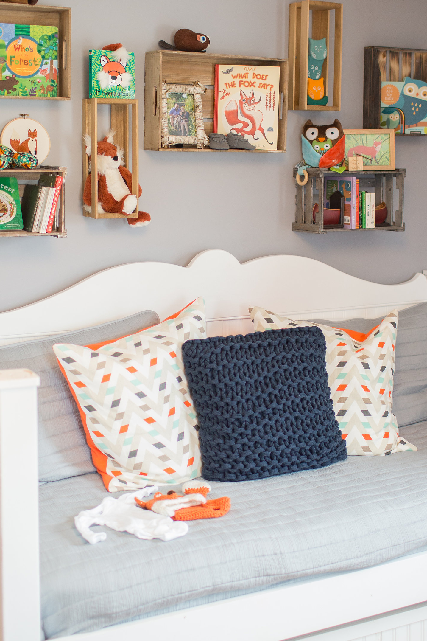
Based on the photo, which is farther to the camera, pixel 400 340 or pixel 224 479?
pixel 400 340

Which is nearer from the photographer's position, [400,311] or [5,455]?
[5,455]

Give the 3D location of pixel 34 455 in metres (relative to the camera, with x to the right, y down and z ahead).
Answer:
(-0.36, 0.27, 1.70)

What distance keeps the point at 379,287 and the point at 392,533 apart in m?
1.26

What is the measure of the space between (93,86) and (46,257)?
57 centimetres

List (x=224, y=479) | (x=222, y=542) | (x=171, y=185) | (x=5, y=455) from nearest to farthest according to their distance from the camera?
(x=5, y=455), (x=222, y=542), (x=224, y=479), (x=171, y=185)

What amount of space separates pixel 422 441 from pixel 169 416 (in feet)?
3.00

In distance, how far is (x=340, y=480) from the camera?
2.45 metres

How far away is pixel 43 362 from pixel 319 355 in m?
0.84

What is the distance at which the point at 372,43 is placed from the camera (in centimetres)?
314

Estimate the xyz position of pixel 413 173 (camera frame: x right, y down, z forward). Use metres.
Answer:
(0.80, -0.59, 3.32)

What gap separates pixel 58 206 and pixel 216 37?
0.86 metres

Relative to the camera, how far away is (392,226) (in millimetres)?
3115

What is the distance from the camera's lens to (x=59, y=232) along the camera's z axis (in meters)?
2.55

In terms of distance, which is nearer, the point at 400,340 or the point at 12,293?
the point at 12,293

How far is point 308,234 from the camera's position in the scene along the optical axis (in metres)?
3.14

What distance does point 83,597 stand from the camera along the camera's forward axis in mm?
1876

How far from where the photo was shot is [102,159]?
2.67 metres

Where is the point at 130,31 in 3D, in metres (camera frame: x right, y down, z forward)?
(-0.27, -0.95, 2.71)

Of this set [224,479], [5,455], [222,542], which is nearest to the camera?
[5,455]

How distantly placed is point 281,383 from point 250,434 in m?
0.18

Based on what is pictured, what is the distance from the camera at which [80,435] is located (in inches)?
97.8

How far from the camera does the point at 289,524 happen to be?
7.08ft
